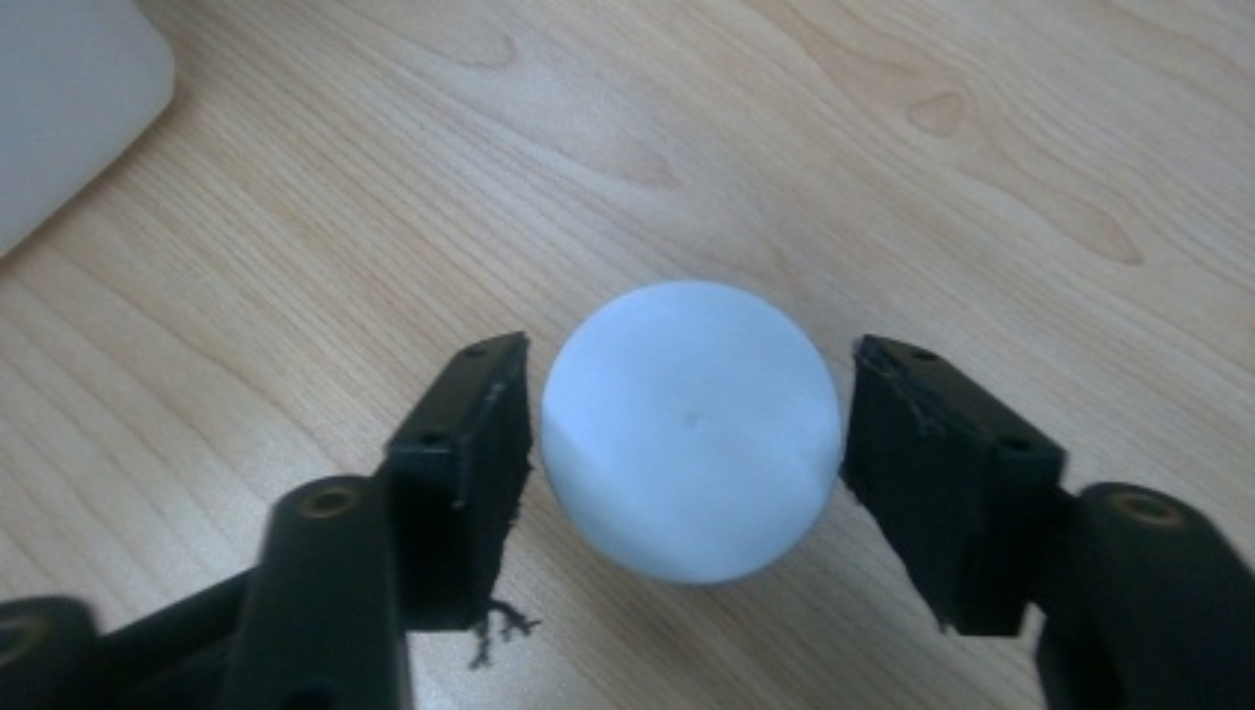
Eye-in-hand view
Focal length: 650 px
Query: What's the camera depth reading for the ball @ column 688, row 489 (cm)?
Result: roughly 7.1 cm
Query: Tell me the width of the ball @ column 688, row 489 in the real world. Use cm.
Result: roughly 3.4 cm
